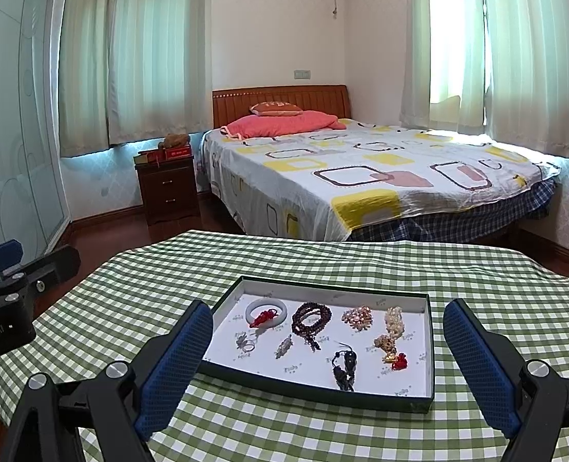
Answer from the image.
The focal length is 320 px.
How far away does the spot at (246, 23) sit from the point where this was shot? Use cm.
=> The camera is 242.3 cm from the spot at (246, 23).
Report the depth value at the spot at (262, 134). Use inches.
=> Close to 88.5 in.
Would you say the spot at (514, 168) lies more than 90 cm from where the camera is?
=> yes
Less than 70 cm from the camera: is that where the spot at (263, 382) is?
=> yes
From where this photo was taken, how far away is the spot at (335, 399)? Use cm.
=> 33.3 cm or so.
